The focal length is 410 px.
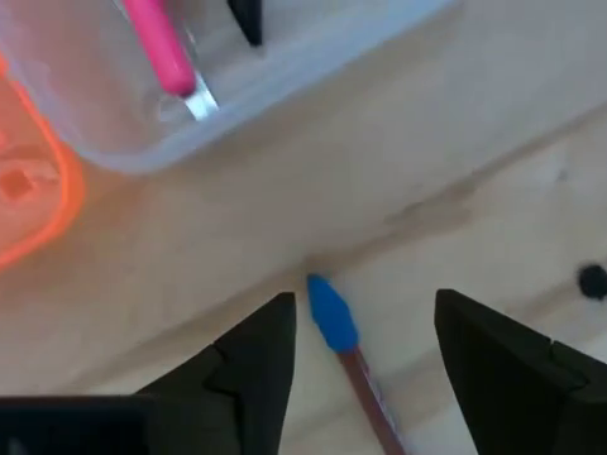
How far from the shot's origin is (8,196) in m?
0.114

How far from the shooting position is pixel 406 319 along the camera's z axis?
0.385 feet

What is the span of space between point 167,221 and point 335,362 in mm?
63

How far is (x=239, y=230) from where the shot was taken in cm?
11.6

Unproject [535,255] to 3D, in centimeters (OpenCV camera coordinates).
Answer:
(6.7, 0.8, 11.4)

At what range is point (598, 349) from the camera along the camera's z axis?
0.382ft

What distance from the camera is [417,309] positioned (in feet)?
0.383

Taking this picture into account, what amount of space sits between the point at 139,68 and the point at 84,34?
0.015 m

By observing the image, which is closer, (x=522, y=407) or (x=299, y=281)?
(x=522, y=407)

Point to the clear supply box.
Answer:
(285, 76)

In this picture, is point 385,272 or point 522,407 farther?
point 385,272

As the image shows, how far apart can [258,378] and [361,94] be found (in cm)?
7.8

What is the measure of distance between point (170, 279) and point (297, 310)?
37 millimetres

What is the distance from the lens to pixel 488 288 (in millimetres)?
116

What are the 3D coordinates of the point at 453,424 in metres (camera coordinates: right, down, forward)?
(0.045, 0.060, 0.120)

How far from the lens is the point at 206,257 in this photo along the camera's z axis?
11.8cm

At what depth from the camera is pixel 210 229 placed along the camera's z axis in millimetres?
117

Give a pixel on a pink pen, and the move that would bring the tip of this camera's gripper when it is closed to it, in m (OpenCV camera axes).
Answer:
(158,37), offset (-0.050, -0.064, -0.012)
